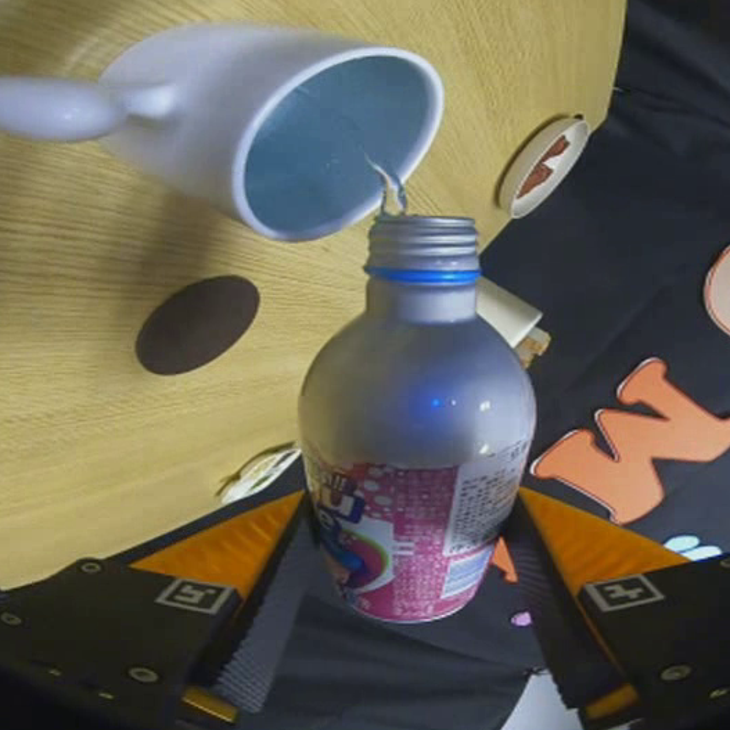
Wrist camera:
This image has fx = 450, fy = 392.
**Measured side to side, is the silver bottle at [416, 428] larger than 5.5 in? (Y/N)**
N

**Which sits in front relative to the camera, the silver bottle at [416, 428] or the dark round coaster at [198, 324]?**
The silver bottle

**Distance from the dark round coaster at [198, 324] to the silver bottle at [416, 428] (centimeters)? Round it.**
23 cm

